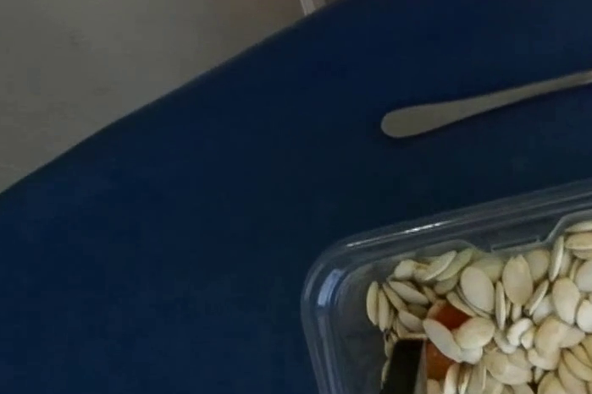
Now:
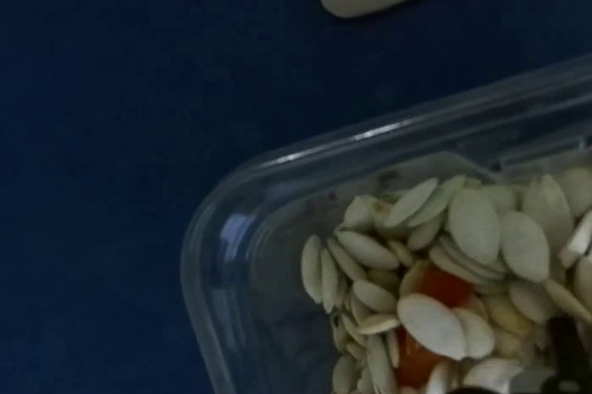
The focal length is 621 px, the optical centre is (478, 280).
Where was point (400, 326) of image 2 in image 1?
[427, 339]
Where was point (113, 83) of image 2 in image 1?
[241, 170]
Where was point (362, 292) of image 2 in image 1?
[404, 318]
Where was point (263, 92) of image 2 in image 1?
[342, 181]
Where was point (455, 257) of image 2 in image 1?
[463, 299]
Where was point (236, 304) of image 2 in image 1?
[329, 324]
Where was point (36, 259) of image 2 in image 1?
[178, 284]
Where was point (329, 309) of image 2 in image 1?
[382, 329]
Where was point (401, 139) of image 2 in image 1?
[431, 233]
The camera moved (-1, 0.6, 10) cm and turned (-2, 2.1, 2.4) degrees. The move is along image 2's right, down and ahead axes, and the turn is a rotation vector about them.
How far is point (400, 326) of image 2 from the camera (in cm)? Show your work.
Match in image 1: (427, 339)
Lens distortion: small
Without the rotation = (427, 339) rotated by (2, -2.1, -2.4) degrees = (406, 320)
Shift in x = 406 - 400 = 6 px, too small to triangulate
Depth by eye ≈ 17.5 cm
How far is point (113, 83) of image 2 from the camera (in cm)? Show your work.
Match in image 1: (241, 170)
Lens distortion: small
Without the rotation = (241, 170) rotated by (2, -2.1, -2.4) degrees = (208, 156)
Shift in x = 208 - 113 = 95 px
Pixels from centre = 208 - 478 = -270 px
Depth = (focal length · move right - pixels from centre · move ahead) / shift = (621 · (-1) - (-270) · 10) / 95 = (-621 - (-2700)) / 95 = 2079 / 95 = 21.9 cm
